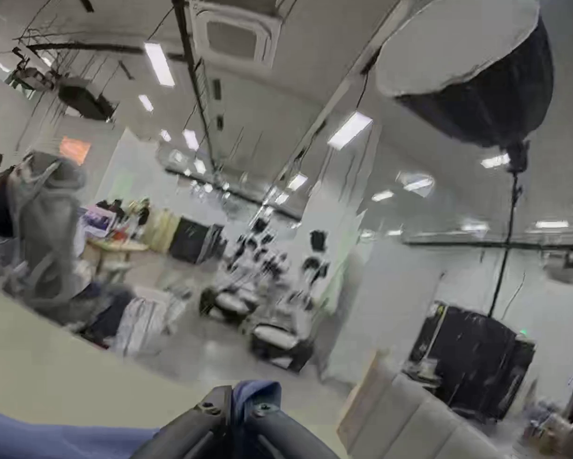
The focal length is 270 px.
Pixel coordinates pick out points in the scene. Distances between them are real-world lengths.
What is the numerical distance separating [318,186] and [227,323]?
3.863m

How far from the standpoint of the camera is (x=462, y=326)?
3245mm

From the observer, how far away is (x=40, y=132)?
465.9 centimetres

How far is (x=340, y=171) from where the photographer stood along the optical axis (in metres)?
6.183

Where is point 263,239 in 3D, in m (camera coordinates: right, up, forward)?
(-0.340, -0.141, 3.889)

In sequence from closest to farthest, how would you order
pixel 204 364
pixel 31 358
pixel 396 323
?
pixel 31 358 → pixel 204 364 → pixel 396 323

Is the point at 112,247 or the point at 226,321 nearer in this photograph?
the point at 112,247

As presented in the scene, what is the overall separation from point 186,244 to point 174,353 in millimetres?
5293

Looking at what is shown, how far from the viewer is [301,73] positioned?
5176 mm

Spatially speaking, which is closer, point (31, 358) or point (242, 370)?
point (31, 358)

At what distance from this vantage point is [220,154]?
779.7cm

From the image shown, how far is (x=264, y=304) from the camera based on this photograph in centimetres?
380.6

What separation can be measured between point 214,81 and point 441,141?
5.583 metres

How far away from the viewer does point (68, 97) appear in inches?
180.38

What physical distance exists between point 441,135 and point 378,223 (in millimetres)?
2917

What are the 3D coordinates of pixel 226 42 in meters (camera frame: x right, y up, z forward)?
(-0.603, 2.270, 2.682)

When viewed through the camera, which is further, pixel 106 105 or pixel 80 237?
pixel 106 105

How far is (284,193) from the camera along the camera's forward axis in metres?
7.754

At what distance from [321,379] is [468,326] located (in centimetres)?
231.2

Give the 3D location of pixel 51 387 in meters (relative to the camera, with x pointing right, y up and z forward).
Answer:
(-0.624, -0.404, 0.429)

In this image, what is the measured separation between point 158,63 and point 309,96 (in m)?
3.448

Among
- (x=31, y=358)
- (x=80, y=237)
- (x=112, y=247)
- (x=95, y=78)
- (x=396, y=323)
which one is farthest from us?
(x=95, y=78)

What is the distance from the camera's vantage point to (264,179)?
312.59 inches
